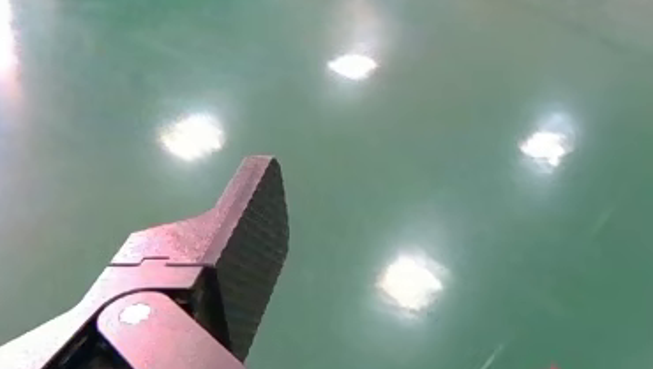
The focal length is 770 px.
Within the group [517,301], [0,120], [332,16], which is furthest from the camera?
[332,16]

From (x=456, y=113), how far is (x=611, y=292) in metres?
0.841

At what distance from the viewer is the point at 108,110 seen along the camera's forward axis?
7.773 feet

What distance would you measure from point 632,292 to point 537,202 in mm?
394

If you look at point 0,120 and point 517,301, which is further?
point 0,120

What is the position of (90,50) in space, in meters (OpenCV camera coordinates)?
(-0.728, -0.432, 2.623)

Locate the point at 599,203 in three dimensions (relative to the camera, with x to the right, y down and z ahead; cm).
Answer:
(78.4, 6.0, 212.7)

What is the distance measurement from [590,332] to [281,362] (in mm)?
703

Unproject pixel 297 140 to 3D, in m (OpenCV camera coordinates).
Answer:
(-0.073, -0.130, 2.293)

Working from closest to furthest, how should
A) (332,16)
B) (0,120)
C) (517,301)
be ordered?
(517,301)
(0,120)
(332,16)

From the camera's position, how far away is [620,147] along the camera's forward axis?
7.768ft

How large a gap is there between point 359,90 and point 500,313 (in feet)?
3.307

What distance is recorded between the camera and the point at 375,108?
8.052 ft

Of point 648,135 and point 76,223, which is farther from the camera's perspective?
point 648,135

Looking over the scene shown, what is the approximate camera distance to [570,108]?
8.317ft

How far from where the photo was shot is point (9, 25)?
8.887 feet

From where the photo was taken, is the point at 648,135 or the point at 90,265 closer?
the point at 90,265

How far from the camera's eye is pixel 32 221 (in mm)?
1987

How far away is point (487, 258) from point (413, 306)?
262 mm

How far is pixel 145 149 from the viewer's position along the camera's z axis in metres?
2.228

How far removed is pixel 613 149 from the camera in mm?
2351

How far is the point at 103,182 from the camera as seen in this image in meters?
2.113

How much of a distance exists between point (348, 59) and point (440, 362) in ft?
4.305
